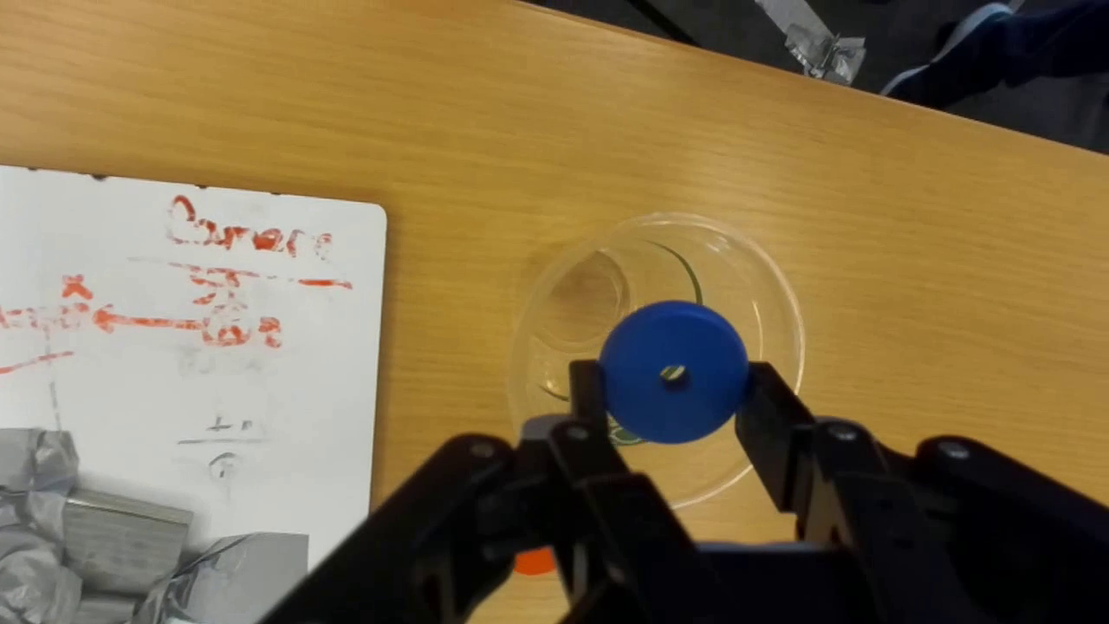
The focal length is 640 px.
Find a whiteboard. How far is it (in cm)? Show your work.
Position in the image: (191, 293)
Opposite edges: (167, 505), (199, 187)
Size in the image = sqrt((199 - 167)^2 + (505 - 187)^2) = 320 px
Real size: about 13.6 cm
Depth = focal length * real size / size in the image = 640 * 13.6 / 320 = 27.2 cm
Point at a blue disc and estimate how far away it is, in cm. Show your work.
Position in the image: (671, 352)
Opposite edges: (604, 382), (747, 360)
Size in the image = sqrt((747 - 604)^2 + (382 - 360)^2) = 145 px
Real size: about 3.5 cm
Depth = focal length * real size / size in the image = 640 * 3.5 / 145 = 15.4 cm
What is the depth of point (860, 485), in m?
0.101
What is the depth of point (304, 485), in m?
0.282
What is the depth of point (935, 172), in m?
0.312
